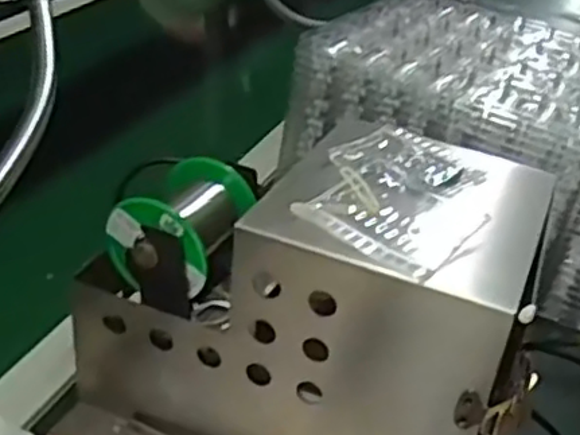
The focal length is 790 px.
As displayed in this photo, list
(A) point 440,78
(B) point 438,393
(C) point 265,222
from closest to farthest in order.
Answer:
(C) point 265,222
(B) point 438,393
(A) point 440,78

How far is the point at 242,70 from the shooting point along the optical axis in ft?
5.629

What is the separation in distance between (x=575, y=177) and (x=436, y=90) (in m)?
0.127

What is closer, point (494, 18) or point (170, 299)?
point (170, 299)

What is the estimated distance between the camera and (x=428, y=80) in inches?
25.05

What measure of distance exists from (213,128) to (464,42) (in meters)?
1.030

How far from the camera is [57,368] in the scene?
543 millimetres

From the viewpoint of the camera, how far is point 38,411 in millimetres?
516

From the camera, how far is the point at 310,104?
2.195 ft

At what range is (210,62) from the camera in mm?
1734

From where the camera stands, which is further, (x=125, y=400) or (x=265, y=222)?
(x=125, y=400)

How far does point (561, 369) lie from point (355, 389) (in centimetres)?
16.8

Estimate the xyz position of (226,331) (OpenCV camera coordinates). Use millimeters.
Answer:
(-34, 62, 431)

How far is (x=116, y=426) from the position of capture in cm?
49.4

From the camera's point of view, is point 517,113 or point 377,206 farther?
point 517,113

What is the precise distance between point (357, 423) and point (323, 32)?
321mm

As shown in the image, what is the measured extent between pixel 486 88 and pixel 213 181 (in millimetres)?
255

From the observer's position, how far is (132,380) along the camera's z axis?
48.3 cm

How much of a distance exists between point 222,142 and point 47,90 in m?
1.311

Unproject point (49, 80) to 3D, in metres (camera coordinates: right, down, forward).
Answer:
(-0.119, -0.068, 0.413)

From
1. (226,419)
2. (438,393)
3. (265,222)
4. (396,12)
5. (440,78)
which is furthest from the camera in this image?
(396,12)

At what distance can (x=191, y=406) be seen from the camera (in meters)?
0.466

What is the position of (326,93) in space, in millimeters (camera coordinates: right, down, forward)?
(31, -102, 660)
